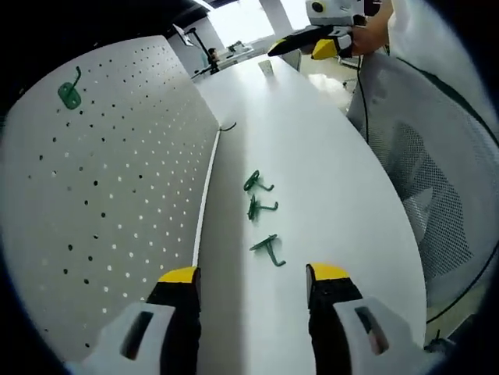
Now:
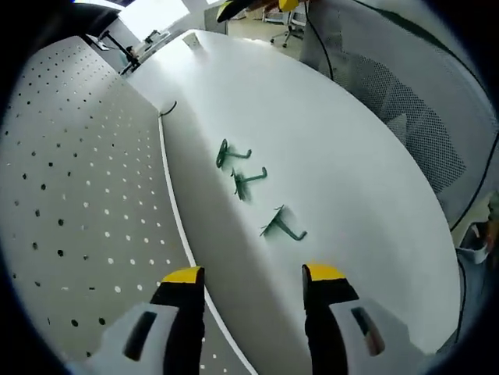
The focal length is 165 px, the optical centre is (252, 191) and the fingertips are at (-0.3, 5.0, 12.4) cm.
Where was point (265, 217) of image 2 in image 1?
[261, 239]
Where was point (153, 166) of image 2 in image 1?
[198, 170]
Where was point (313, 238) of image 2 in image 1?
[288, 269]
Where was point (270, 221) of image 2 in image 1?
[261, 242]
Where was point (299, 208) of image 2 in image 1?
[289, 240]
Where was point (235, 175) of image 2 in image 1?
[254, 200]
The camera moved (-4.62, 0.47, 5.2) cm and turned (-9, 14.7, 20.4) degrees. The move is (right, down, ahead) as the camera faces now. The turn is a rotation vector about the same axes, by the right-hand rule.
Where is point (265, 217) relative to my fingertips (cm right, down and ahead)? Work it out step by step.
Same point in image 1: (261, 239)
Lens distortion: small
Without the rotation = (261, 239) rotated by (9, -14.7, -20.4) degrees = (231, 214)
Disparity in x = 231 - 265 = -34 px
Pixels from centre = 231 - 252 = -21 px
Depth = (focal length · move right - pixels from centre · move ahead) / disparity = (165 · (-4.62) - (-21) · 5.2) / (-34) = (-762.3 - (-109.2)) / (-34) = -653.1 / (-34) = 19.2 cm
Right of the camera = (x - centre x) · depth / focal length = (265 - 252) · 19.2 / 165 = 1.5 cm
Down from the camera = (y - centre y) · depth / focal length = (217 - 191) · 19.2 / 165 = 3.0 cm
From the fingertips = (right, down, depth) - fingertips = (1.5, 3.0, 19.2) - (-0.3, 5.0, 12.4) = (1.8, -2.0, 6.8) cm
Would the fingertips close on that exact spot? no
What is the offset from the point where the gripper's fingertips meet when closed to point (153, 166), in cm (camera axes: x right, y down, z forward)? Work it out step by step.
Same point in image 1: (198, 170)
Lens distortion: too large to triangulate
Estimated depth ≈ 24.0 cm
Right of the camera ≈ -16.6 cm
Down from the camera ≈ -4.1 cm
From the fingertips = (right, down, depth) - fingertips = (-16.6, -4.1, 24.0) - (-0.3, 5.0, 12.4) = (-16.3, -9.1, 11.6) cm
Would the fingertips close on that exact spot? no
